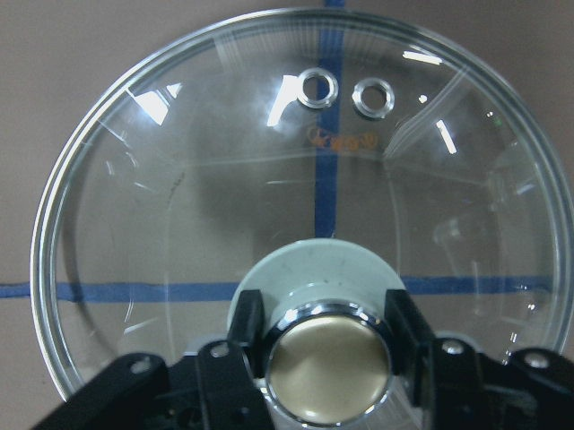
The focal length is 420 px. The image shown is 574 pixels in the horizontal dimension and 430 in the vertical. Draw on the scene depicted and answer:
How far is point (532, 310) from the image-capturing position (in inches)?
8.40

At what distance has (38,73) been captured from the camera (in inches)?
6.95

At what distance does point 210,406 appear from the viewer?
0.086m

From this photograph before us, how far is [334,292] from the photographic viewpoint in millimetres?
138

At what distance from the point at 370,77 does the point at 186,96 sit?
7.9cm

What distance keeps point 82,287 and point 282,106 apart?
0.429ft

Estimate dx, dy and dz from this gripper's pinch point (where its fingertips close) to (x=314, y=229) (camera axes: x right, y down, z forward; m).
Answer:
(-0.002, -0.031, 0.043)

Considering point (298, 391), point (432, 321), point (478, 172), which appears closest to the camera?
point (298, 391)

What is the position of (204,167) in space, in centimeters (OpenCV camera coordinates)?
(-4.1, -2.1, 19.1)

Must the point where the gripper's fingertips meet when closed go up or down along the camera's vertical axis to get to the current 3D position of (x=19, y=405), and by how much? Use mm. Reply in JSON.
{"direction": "down", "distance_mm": 64}

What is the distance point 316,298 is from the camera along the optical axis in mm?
135

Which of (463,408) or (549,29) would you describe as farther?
(549,29)

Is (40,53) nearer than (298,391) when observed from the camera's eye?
No

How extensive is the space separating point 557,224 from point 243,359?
16.9cm

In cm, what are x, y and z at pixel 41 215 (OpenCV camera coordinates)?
(-11.6, 0.1, 19.1)

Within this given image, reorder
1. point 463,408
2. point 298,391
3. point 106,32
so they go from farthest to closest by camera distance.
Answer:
point 106,32, point 298,391, point 463,408

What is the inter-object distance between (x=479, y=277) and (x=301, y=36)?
14.4 centimetres

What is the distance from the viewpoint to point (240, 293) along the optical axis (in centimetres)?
14.8

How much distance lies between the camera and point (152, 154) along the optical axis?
0.187 m

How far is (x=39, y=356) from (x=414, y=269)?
0.197m

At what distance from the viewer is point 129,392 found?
0.093 m

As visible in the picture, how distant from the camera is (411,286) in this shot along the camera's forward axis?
21.3 cm

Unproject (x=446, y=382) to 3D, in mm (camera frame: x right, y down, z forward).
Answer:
(34, 38, 93)

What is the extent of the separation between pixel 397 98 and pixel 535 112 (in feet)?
0.215

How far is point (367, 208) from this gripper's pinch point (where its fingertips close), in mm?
63

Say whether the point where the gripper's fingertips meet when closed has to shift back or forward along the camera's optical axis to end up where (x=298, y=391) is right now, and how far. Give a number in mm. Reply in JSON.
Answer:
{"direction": "back", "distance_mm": 29}

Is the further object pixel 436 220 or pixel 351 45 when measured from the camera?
pixel 436 220
